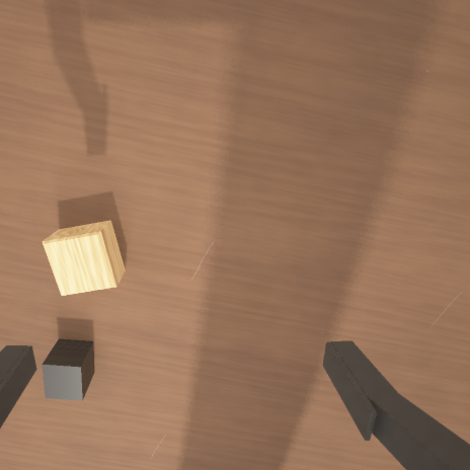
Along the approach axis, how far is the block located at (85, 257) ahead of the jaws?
Approx. 6.7 cm.
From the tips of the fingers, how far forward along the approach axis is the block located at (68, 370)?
Approx. 6.6 cm.
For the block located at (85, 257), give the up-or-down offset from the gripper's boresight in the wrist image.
Up 1.1 cm.
